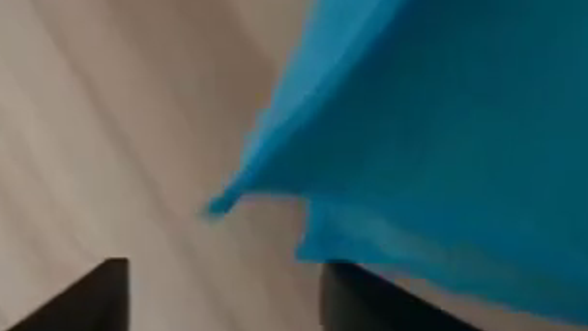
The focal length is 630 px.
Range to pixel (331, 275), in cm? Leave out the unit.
10.2

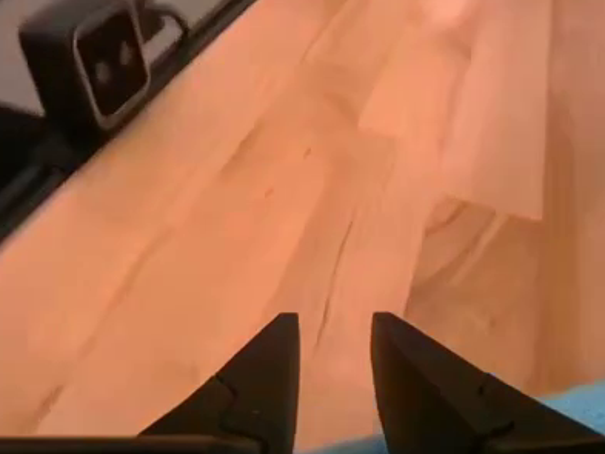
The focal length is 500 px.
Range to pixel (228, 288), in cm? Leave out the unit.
18.0

